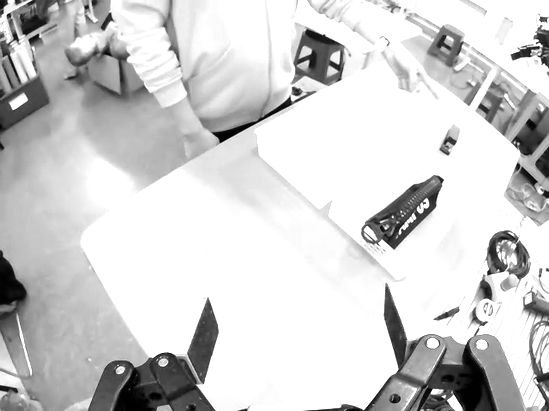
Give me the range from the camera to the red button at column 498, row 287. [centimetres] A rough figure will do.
66
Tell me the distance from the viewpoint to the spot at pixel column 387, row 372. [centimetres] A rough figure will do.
47
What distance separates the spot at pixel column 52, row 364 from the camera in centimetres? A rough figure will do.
111
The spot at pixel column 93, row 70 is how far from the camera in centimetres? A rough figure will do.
206
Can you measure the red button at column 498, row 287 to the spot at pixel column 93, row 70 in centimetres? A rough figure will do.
285
